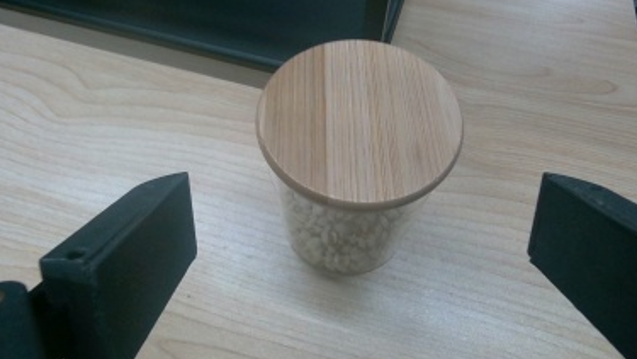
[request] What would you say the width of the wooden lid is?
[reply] 65 millimeters
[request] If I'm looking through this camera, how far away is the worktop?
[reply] 231 millimeters
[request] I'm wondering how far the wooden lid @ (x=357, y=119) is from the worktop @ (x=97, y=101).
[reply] 193 millimeters
